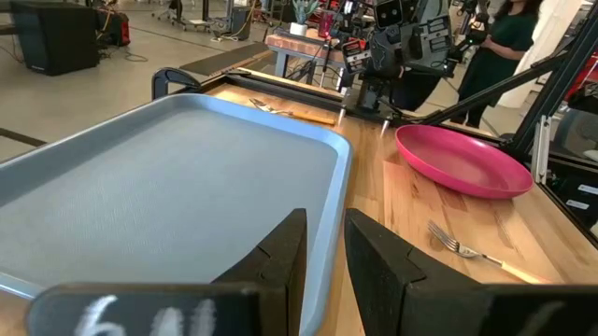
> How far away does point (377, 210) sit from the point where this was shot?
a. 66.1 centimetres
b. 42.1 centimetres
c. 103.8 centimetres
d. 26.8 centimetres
b.
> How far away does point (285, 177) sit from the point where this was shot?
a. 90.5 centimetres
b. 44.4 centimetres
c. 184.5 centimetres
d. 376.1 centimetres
b.
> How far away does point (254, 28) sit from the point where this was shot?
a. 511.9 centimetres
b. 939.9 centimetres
a.
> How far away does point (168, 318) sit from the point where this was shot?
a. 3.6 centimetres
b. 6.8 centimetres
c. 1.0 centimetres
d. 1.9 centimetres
a.
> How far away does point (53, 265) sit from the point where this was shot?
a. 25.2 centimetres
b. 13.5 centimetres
a.
